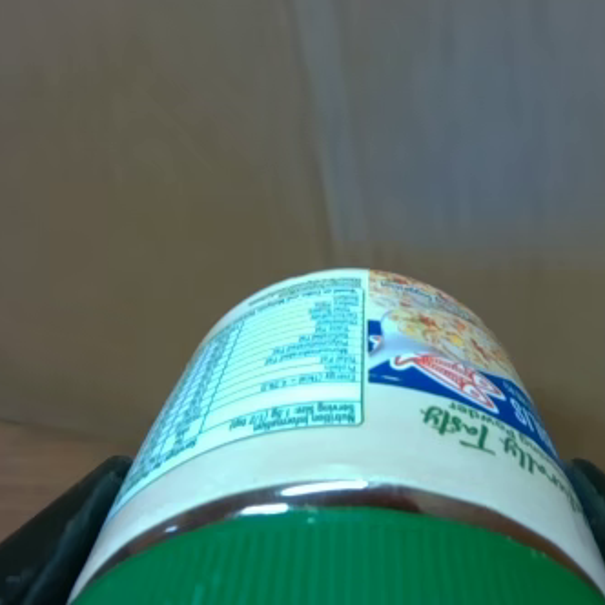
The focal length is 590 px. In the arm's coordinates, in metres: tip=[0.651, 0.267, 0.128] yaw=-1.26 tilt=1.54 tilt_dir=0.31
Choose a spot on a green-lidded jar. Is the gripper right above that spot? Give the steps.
Green-lidded jar: at (347, 480)
Where the gripper would land: (363, 491)
Offset right in the picture ≈ 0.002 m
Offset up in the picture ≈ -0.021 m
Picture right, in the arm's axes = (cos(yaw), sin(yaw)) = (cos(-1.26), sin(-1.26)) = (0.306, -0.952)
Picture up, in the arm's axes = (-sin(yaw), cos(yaw)) = (0.952, 0.306)
Move = offset right × picture right + offset up × picture up = 0.002 × (0.306, -0.952) + (-0.021) × (0.952, 0.306) = (-0.019, -0.008) m
Goal = tip + move = (0.651, 0.267) + (-0.019, -0.008) = (0.632, 0.259) m
Length of the move = √((-0.019)² + (-0.008)²) = 0.021 m
Lined up (within 0.02 m)? 0.021 ≥ 0.02, so no
